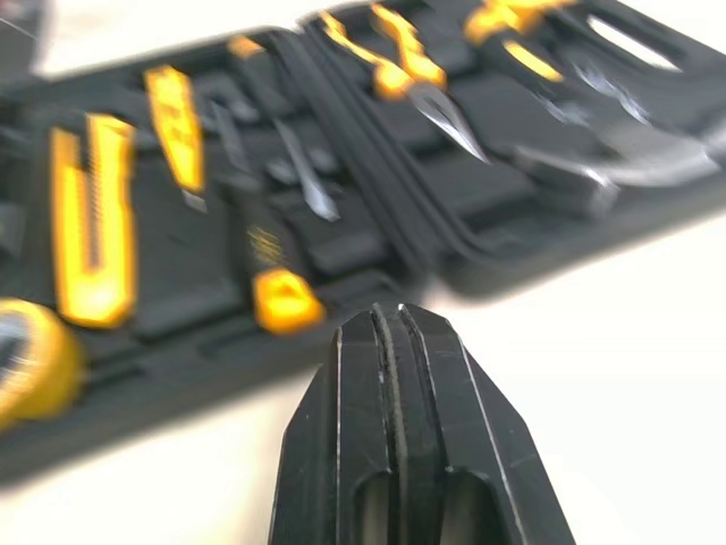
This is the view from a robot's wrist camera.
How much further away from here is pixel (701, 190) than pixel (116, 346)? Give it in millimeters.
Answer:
26
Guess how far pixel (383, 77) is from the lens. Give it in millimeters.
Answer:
225
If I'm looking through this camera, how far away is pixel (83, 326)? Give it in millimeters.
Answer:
156
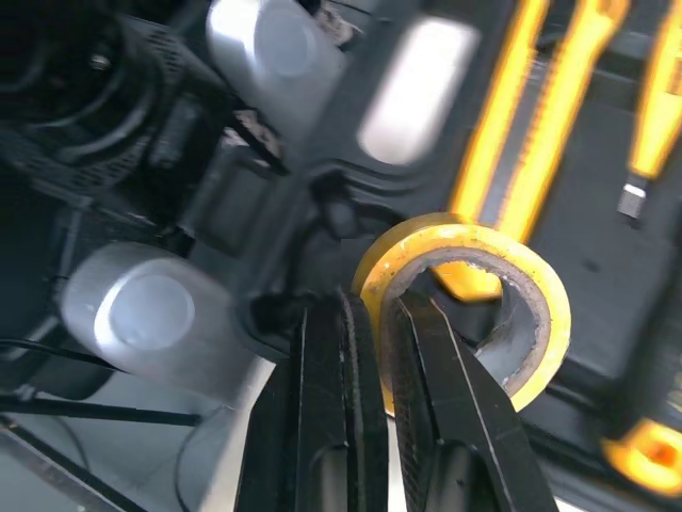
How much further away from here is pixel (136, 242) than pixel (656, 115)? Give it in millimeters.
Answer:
151
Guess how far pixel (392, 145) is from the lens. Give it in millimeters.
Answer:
161
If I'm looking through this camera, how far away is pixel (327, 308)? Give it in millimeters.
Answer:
82
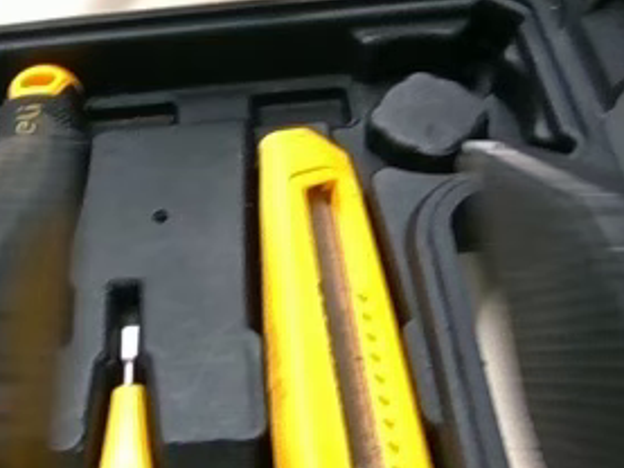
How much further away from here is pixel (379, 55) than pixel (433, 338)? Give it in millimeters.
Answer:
58
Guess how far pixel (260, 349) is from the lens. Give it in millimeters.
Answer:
184
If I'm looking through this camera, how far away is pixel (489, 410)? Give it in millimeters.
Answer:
168
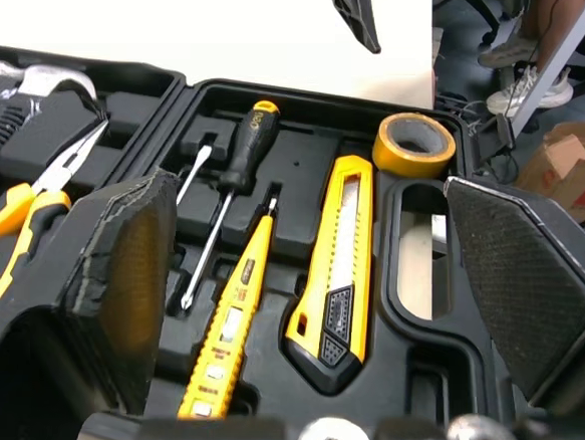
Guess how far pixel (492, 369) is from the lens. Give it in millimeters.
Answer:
160
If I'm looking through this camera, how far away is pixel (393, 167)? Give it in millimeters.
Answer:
233
